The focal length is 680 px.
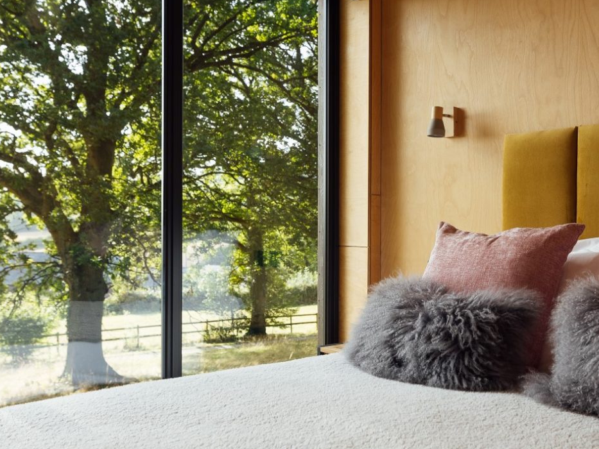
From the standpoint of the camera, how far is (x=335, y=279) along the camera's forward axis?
3.43m

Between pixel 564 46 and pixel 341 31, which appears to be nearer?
pixel 564 46

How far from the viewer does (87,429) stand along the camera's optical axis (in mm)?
1322

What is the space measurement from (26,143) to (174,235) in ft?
2.16

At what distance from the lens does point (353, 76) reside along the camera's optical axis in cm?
338

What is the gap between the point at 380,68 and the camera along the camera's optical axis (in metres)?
3.35

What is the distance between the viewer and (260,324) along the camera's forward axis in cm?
316

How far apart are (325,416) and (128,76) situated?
6.24ft

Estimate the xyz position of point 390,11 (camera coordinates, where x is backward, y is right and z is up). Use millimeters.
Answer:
(-3326, 452, 1051)

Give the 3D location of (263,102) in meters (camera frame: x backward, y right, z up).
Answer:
(-3.16, -0.16, 0.56)

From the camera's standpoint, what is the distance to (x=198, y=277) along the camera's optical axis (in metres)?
2.99

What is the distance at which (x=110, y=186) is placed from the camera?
276 cm

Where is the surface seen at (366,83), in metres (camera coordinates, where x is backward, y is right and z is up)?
(-3.31, 0.33, 0.69)

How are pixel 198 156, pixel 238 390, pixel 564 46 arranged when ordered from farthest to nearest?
pixel 198 156, pixel 564 46, pixel 238 390

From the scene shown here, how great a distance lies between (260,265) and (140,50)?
3.47ft

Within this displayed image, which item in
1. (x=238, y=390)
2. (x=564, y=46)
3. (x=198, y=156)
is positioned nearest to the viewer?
(x=238, y=390)

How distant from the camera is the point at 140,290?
285 centimetres

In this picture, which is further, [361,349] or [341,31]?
[341,31]

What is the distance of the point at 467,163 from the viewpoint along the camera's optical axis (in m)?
2.91

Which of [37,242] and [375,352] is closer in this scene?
[375,352]

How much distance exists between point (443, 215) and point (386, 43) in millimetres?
947

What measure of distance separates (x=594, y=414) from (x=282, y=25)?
243cm

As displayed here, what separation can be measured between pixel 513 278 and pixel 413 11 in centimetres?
179
